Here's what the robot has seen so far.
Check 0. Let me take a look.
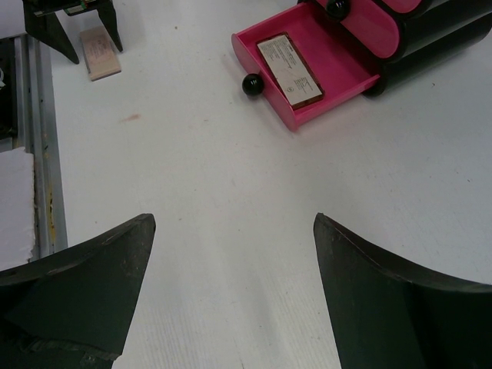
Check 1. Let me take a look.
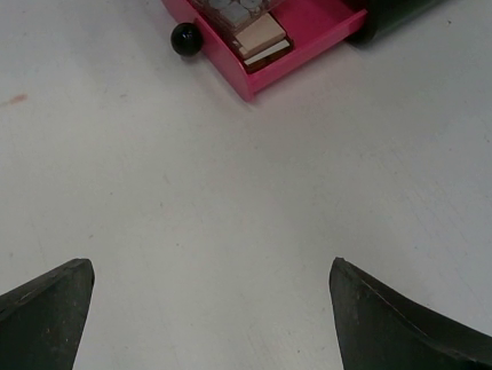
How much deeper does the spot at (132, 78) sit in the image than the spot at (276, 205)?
~0.070 meters

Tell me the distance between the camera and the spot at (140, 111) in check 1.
~0.421 meters

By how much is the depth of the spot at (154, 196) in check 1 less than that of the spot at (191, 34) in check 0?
0.113 meters

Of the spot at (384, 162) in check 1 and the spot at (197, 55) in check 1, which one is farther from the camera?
the spot at (197, 55) in check 1

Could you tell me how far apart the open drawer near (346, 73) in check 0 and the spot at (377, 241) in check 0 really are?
~0.238 meters

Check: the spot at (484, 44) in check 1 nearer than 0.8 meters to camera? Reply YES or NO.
YES

